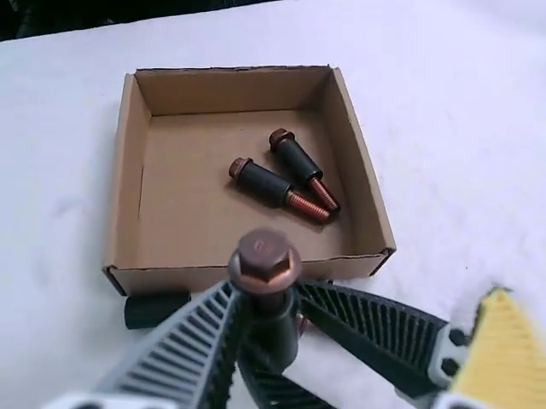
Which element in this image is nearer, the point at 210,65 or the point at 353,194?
the point at 353,194

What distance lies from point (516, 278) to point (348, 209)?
11.1 cm

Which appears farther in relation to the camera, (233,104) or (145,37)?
(145,37)

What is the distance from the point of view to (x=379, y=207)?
0.213 m

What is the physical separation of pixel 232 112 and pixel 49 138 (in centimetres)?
13.4

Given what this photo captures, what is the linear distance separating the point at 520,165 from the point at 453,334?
222mm

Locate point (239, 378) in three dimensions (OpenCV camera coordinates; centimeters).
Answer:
(-1.8, 9.2, 20.4)

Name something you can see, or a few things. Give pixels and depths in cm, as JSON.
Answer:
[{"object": "loose black sleeve", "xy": [154, 309], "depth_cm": 20.8}, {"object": "bolt", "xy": [263, 258], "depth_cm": 10.9}]

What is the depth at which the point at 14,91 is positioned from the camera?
303 millimetres

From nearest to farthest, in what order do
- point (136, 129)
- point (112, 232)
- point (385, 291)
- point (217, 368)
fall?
point (217, 368) < point (112, 232) < point (385, 291) < point (136, 129)

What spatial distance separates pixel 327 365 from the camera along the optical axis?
20.9cm

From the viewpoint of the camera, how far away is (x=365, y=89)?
1.050 feet

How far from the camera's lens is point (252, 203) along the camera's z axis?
25.6cm

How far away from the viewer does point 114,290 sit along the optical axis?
8.85 inches

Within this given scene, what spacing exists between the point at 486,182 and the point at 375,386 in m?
0.166

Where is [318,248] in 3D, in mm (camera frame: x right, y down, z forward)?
(28, 27, 241)

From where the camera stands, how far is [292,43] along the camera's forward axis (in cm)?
34.5

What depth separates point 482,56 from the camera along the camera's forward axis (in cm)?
34.9
